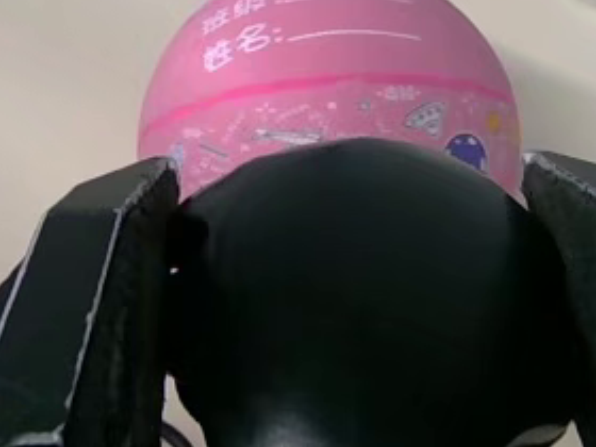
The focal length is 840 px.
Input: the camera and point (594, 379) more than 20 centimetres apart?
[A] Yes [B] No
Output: B
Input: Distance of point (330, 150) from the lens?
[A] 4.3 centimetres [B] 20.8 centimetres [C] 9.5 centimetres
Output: C
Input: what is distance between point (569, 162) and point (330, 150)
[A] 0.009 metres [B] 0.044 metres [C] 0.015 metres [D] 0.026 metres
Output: D
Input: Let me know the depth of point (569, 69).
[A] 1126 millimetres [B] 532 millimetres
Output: B
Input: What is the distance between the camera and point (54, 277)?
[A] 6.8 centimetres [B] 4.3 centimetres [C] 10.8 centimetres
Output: A
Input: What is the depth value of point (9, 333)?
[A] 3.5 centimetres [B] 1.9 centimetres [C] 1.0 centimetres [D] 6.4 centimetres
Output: D
